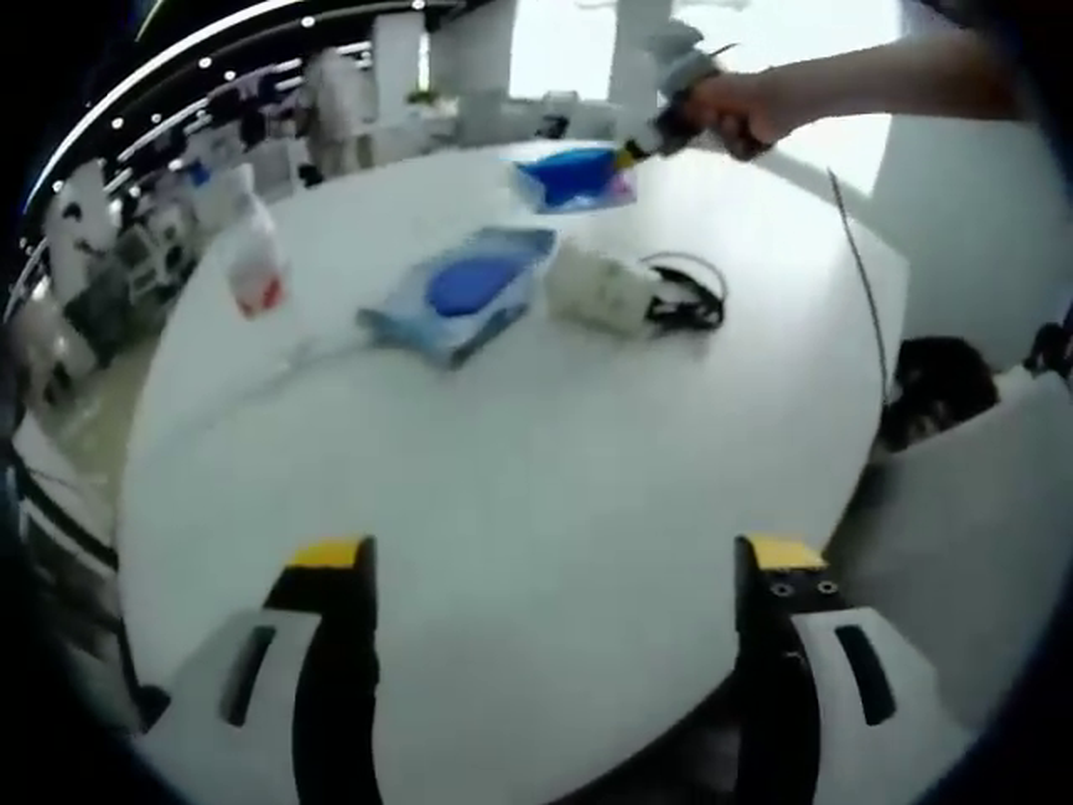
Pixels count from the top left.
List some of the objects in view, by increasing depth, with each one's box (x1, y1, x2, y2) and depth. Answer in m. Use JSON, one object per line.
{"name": "blue wet wipes pack", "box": [359, 228, 557, 367], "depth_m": 0.285}
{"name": "blue wet wipes pack", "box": [513, 146, 635, 213], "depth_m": 0.324}
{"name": "gray chair", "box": [458, 89, 506, 148], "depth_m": 1.769}
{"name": "gray chair", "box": [565, 102, 622, 141], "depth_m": 1.779}
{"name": "gray chair", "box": [371, 117, 431, 166], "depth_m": 2.150}

